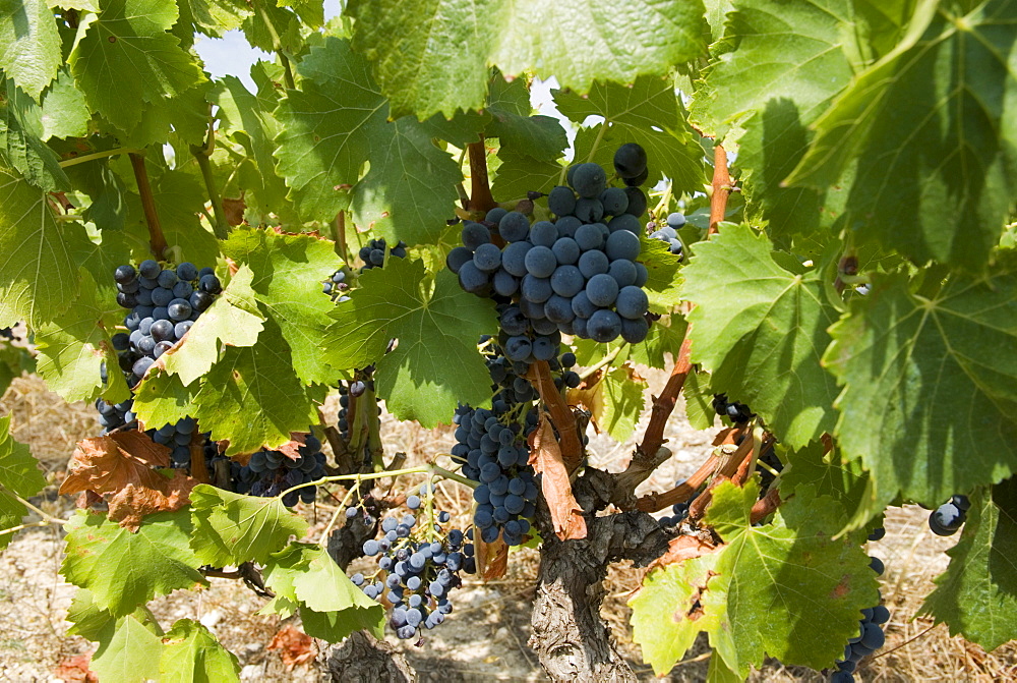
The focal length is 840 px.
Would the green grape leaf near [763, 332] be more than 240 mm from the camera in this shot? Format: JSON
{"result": true}
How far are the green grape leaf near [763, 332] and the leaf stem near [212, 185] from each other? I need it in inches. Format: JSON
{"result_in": 18.2}
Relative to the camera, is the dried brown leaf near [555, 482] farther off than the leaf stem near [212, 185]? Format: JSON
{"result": false}
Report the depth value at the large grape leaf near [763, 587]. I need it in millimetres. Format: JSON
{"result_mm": 493}
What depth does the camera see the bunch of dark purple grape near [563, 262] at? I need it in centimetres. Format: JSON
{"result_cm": 42.8}
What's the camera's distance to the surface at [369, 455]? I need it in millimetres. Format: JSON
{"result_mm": 791}
